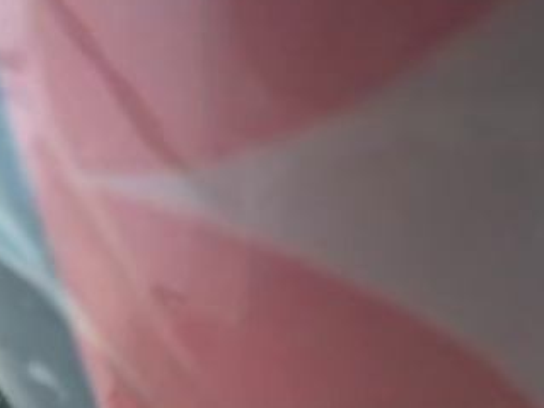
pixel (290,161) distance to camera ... 4.8 cm
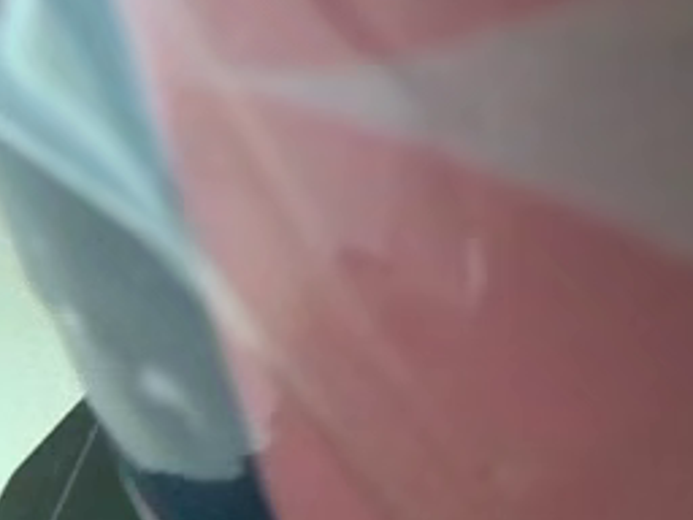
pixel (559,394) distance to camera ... 5.0 cm
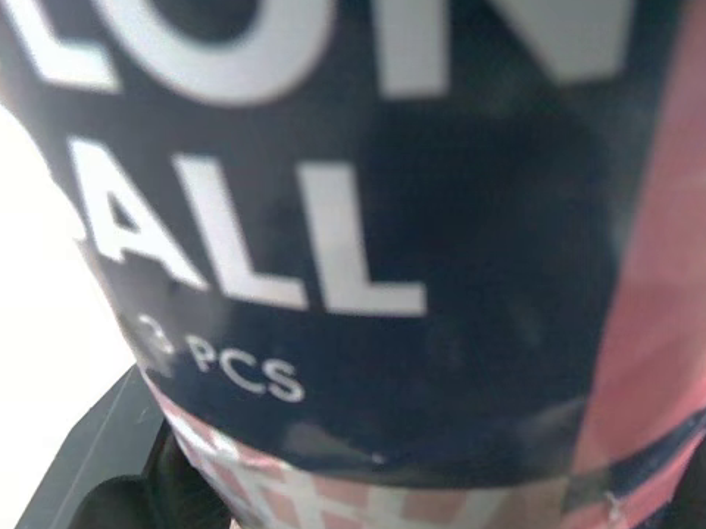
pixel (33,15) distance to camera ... 3.8 cm
